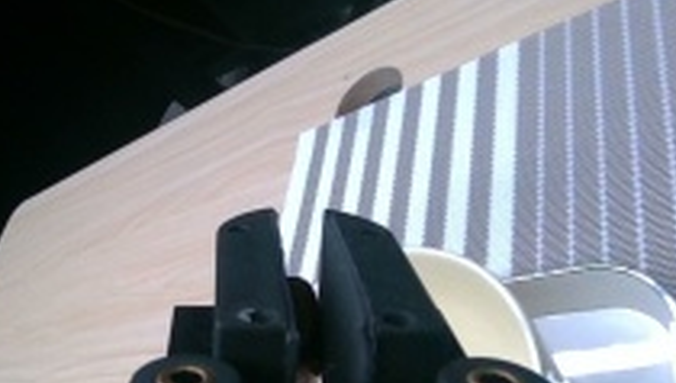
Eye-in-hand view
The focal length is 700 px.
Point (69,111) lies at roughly 1.6 m from the camera.
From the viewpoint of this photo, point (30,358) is 0.6 m away.
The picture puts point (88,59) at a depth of 1.7 m.
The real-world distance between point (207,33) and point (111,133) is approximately 0.3 m.
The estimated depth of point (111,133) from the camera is 1.7 m.
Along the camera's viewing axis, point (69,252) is 0.6 m out.
